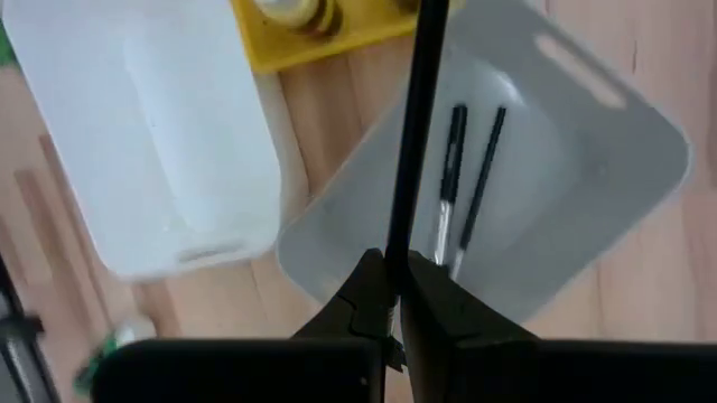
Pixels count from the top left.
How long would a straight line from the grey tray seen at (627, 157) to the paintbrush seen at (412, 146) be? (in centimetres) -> 19.0 cm
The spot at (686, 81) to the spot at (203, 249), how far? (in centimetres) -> 34.7 cm
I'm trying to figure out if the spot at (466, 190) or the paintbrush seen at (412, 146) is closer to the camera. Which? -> the paintbrush seen at (412, 146)
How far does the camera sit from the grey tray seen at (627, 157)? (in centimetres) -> 20.7 cm
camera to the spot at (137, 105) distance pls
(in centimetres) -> 30.0 cm
